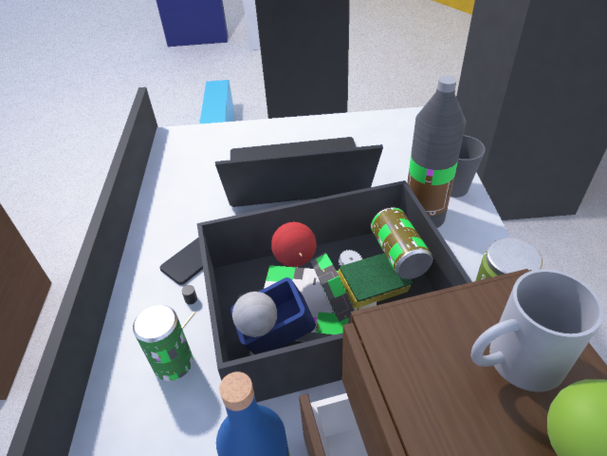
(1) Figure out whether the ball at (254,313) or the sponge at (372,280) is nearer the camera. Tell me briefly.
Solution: Closer: the ball
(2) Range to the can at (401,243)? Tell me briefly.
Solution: 31.3 inches, roughly.
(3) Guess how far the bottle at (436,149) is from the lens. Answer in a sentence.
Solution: I'd estimate 33.9 inches.
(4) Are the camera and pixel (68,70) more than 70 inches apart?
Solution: yes
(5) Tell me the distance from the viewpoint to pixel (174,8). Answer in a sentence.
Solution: Pixel (174,8) sits about 134.8 inches away.
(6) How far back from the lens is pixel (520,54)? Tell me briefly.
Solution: Estimated at 63.0 inches.
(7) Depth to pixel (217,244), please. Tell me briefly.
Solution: Close to 35.7 inches.
